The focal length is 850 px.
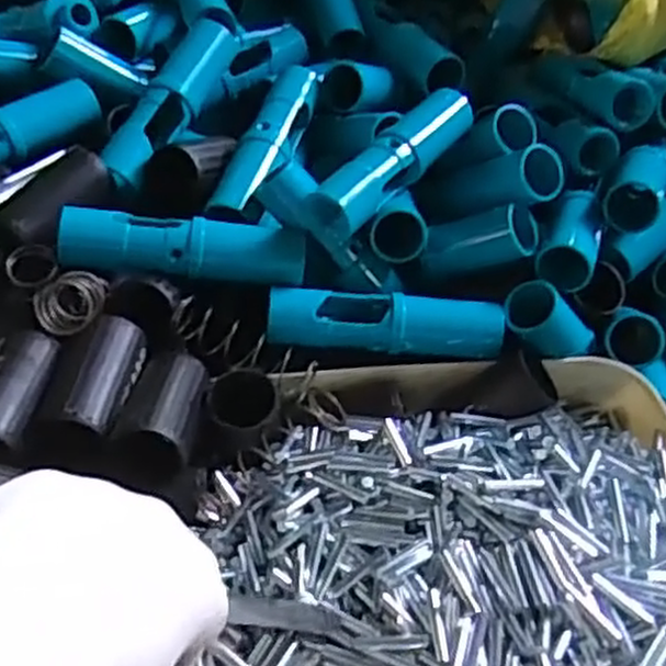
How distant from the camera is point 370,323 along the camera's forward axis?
1.385 feet

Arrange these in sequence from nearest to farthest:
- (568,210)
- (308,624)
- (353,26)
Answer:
(308,624) < (568,210) < (353,26)

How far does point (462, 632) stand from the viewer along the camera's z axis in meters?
0.32

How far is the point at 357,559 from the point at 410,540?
2.4 cm

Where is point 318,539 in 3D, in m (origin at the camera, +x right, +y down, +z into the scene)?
(-0.006, 0.087, 0.360)

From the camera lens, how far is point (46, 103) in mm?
495

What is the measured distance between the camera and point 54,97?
500mm

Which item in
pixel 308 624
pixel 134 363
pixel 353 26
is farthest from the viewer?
pixel 353 26

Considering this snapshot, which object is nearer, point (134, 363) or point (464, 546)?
point (464, 546)

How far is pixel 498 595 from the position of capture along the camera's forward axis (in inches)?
12.97

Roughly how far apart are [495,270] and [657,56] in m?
0.20

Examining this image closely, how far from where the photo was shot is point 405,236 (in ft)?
1.46

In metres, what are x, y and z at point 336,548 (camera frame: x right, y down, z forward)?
(0.002, 0.090, 0.356)

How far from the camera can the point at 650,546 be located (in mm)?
354

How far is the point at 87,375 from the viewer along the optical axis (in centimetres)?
38.5

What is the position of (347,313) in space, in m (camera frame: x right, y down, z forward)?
(0.008, -0.010, 0.436)

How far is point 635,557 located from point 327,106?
31.3 cm

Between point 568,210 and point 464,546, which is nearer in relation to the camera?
point 464,546

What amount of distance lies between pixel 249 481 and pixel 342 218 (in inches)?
5.24

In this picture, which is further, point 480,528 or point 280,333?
point 280,333

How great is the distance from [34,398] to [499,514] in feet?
0.68

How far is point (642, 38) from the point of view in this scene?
497 mm

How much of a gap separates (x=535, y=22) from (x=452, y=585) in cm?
40.2
